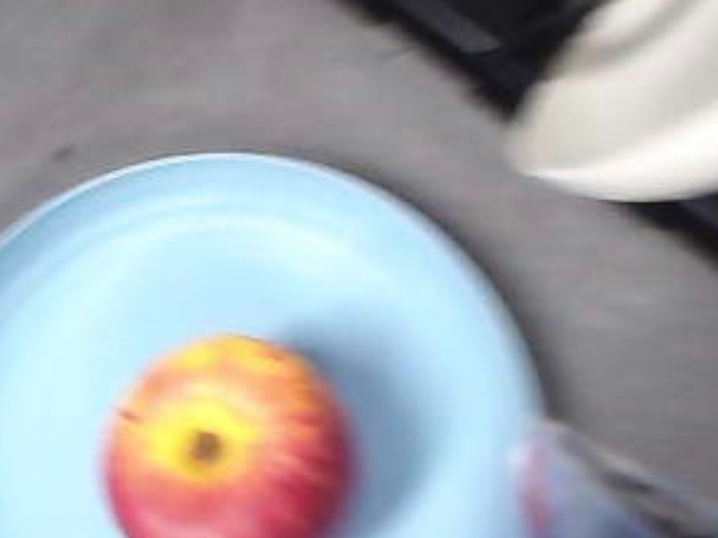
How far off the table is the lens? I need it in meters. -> 0.350 m
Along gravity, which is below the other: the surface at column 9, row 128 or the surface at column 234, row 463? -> the surface at column 9, row 128
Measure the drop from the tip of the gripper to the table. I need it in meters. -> 0.216 m
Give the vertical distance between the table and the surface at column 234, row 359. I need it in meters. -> 0.065 m
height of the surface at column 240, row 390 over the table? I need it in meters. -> 0.067 m
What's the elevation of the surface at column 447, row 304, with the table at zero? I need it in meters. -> 0.016 m
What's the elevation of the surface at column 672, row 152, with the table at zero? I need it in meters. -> 0.125 m
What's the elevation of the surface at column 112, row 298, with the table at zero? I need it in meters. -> 0.000 m
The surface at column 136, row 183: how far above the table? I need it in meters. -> 0.023 m
